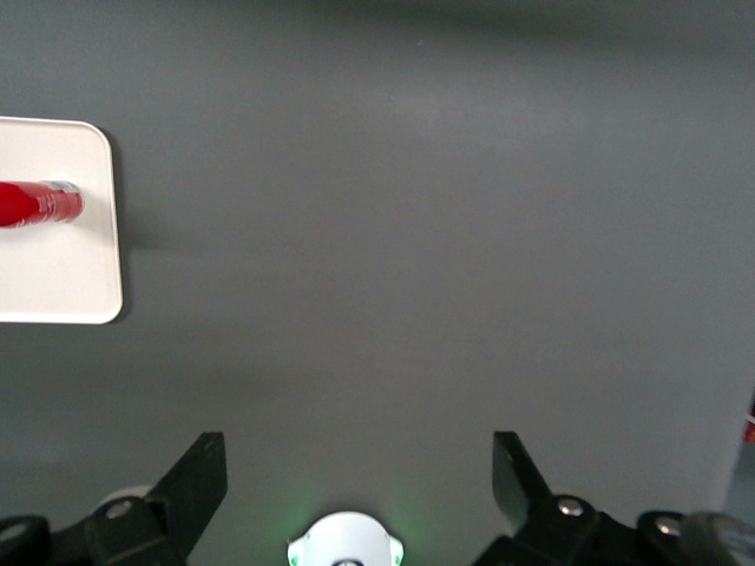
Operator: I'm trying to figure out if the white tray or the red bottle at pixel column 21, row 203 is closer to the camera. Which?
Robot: Looks like the red bottle.
